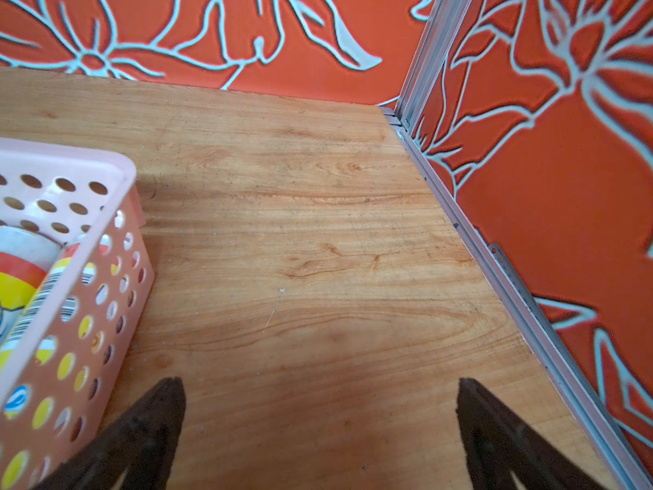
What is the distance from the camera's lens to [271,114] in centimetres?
36.8

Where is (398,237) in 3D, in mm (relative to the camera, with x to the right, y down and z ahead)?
(70, -7, 268)

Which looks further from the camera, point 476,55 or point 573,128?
point 476,55

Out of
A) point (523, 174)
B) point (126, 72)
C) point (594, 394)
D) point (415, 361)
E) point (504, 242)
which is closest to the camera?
point (415, 361)

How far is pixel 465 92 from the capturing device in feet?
1.267

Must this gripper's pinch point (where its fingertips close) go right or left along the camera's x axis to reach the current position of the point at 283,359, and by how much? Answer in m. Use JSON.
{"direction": "left", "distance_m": 0.027}

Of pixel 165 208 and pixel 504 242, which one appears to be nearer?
pixel 165 208

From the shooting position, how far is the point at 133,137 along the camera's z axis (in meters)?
0.280

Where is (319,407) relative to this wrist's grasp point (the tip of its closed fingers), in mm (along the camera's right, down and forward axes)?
(-4, 40, 68)

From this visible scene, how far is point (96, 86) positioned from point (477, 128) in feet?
1.580

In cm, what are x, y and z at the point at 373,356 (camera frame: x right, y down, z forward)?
(3.2, 7.1, 18.9)

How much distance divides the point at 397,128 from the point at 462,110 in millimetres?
100

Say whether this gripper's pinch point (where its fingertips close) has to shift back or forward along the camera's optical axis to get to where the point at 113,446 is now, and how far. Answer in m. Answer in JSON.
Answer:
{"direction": "back", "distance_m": 0.029}

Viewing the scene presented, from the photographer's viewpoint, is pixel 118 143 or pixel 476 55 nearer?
pixel 118 143

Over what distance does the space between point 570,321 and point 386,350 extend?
215mm

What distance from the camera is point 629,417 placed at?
235 millimetres

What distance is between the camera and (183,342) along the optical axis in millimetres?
170

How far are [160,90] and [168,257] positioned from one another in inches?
10.20

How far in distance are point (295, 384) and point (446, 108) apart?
42.5cm

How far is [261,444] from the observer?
147mm

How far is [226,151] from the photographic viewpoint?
297 mm

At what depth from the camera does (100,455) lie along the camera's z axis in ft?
0.210

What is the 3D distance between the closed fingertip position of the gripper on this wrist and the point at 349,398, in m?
0.084

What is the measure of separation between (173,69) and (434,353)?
0.452 metres

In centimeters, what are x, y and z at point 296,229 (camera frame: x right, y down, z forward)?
(-2.7, -1.3, 24.7)

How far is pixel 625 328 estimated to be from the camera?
236mm

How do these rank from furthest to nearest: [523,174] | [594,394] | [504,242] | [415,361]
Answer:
[504,242] → [523,174] → [594,394] → [415,361]
